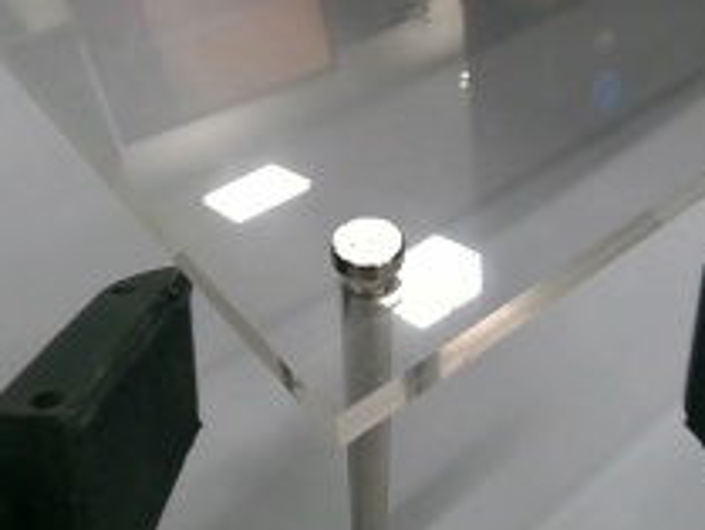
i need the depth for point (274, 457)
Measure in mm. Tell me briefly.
The camera is 130mm from point (274, 457).
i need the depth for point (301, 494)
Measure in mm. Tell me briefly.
The camera is 127mm from point (301, 494).
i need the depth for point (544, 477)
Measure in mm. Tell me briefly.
The camera is 132mm from point (544, 477).
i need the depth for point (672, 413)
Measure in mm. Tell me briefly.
The camera is 141mm from point (672, 413).
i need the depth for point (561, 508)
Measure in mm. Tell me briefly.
The camera is 129mm from point (561, 508).
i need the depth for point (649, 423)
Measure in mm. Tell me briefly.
The camera is 139mm from point (649, 423).
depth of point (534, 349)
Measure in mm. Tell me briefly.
I'd say 148mm.
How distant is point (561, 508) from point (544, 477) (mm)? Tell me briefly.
Straight line: 6mm.
